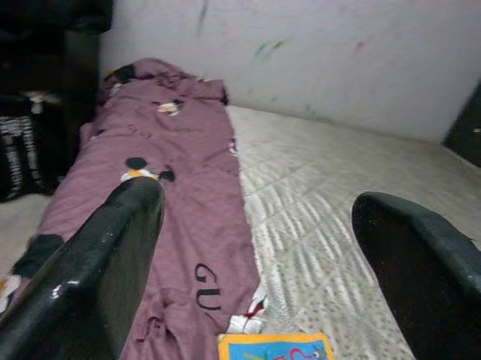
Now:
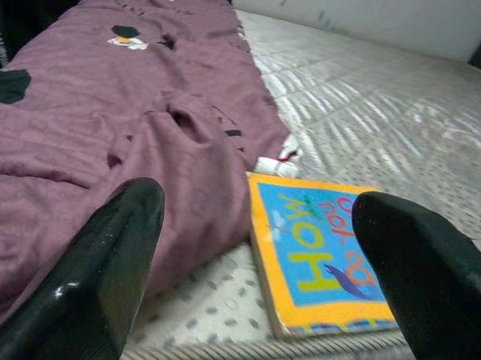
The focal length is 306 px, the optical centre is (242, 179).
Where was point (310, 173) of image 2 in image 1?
[274, 317]
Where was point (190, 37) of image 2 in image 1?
[188, 165]
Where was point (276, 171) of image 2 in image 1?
[244, 329]
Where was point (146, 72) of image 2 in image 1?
hidden
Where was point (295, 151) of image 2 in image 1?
[262, 302]
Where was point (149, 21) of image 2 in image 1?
[155, 146]
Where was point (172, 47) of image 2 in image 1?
[173, 179]
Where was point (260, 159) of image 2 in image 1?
[232, 319]
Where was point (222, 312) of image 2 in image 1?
out of view
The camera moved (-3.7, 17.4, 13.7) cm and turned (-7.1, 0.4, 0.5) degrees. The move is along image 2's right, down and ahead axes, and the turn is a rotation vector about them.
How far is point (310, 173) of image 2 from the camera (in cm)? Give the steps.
Same point in image 1: (274, 317)
Lens distortion: small
With the camera's turn undone = (274, 317) rotated by (7.1, -0.4, -0.5) degrees = (271, 273)
Shift in y = 273 − 173 = 100 px
Pixels from centre = 273 − 179 = 94 px
Depth = (focal length × move down − pixels from centre × move ahead) / shift = (306 × 17.4 − 94 × 13.7) / 100 = (5324.4 − 1287.8) / 100 = 4036.6 / 100 = 40.4 cm
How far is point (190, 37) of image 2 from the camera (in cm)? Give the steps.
Same point in image 1: (188, 165)
Lens distortion: small
With the camera's turn undone = (188, 165) rotated by (7.1, -0.4, -0.5) degrees = (185, 127)
Shift in y = 127 − 37 = 90 px
Pixels from centre = 127 − 179 = -52 px
Depth = (focal length × move down − pixels from centre × move ahead) / shift = (306 × 17.4 − (-52) × 13.7) / 90 = (5324.4 − (-712.4)) / 90 = 6036.8 / 90 = 67.1 cm
